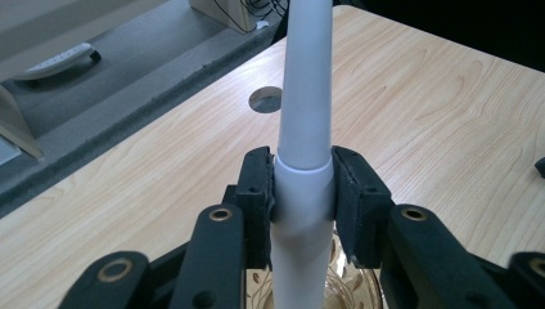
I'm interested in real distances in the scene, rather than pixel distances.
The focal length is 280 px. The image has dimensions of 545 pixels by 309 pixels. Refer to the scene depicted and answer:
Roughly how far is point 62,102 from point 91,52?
33.5 cm

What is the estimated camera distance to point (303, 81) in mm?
80

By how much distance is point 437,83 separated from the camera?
34.2 centimetres

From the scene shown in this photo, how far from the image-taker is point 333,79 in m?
0.379

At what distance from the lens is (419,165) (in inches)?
10.93

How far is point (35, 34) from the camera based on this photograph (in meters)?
0.975

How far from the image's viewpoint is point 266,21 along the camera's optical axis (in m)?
1.613

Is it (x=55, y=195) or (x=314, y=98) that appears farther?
(x=55, y=195)

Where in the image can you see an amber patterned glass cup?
(352,291)

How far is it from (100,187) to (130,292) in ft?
1.008

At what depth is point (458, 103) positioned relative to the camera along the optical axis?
0.319 metres

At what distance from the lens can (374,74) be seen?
36.4 cm

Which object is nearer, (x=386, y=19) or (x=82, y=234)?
(x=82, y=234)

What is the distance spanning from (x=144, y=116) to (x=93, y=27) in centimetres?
40.1

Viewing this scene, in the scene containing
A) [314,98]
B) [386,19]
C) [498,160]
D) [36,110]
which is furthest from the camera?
[36,110]

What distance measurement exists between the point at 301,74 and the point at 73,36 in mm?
1307

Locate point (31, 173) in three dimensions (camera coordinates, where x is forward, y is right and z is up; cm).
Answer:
(112.9, -98.4, -7.5)

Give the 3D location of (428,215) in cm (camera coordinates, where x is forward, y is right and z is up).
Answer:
(7.0, 3.9, -1.5)

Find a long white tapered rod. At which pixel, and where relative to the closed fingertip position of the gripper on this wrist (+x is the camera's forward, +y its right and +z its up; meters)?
[307, 110], offset (-0.031, 0.001, 0.021)
